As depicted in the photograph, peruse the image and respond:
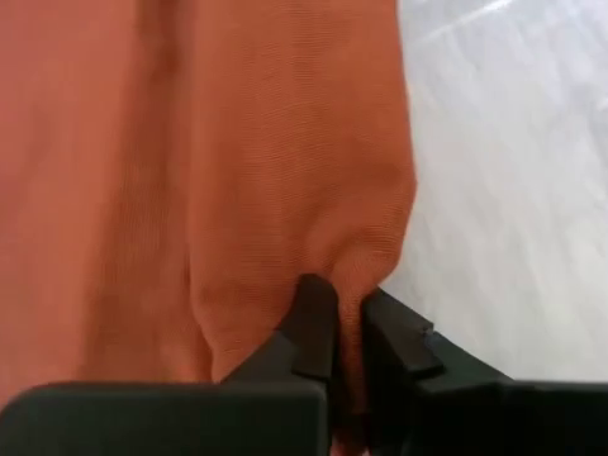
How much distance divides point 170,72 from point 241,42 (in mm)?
24

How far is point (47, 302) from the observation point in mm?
114

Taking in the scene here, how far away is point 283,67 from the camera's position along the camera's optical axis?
114mm

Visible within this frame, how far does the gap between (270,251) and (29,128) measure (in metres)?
0.083

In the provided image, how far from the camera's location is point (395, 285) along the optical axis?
0.365 ft

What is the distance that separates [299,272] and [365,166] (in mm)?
33

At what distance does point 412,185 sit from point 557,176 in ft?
0.144

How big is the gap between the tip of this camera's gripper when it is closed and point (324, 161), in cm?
3.8

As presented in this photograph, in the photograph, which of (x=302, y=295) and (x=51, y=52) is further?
(x=51, y=52)

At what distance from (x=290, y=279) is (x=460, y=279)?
0.046 m

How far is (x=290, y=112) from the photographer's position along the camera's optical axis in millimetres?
112

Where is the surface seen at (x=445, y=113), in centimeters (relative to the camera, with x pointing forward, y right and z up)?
(12.0, 4.1, 3.3)

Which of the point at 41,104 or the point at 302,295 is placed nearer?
the point at 302,295

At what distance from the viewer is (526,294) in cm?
11.0

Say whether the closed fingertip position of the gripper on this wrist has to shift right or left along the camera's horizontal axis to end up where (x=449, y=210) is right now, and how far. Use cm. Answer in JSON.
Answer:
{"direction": "right", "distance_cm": 3.0}

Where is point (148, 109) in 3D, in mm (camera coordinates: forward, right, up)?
(121, -46, 35)

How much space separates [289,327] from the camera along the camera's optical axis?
0.248 ft

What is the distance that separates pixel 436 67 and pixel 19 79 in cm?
12.6

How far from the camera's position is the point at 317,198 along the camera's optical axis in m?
0.109

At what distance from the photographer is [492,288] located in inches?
4.34

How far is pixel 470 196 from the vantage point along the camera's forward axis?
11.5 cm

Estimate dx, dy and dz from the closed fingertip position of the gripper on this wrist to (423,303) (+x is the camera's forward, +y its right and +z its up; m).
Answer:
(0.000, 0.022, 0.000)

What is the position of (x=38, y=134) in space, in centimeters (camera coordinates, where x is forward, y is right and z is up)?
(12.2, -7.9, 2.8)
